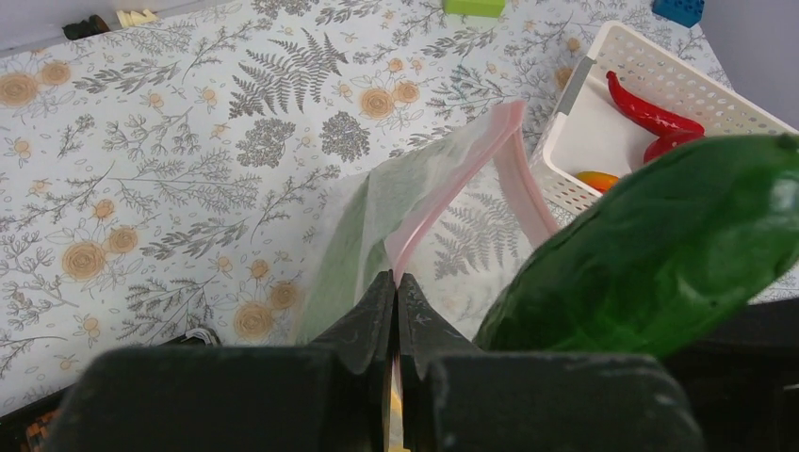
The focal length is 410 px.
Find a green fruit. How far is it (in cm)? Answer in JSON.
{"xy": [661, 261], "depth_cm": 9.3}
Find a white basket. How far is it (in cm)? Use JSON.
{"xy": [592, 140], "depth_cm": 52.5}
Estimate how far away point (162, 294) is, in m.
0.42
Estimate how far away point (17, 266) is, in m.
0.40
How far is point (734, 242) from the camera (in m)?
0.09
